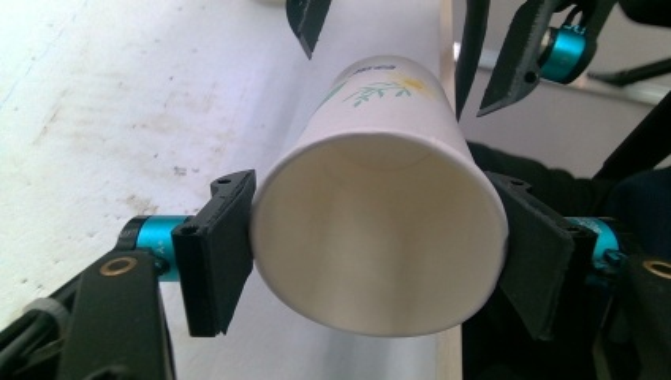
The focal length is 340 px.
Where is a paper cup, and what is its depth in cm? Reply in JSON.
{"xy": [380, 225], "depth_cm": 12.1}
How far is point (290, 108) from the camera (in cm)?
24.5
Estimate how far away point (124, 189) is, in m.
0.21
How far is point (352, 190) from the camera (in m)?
0.14
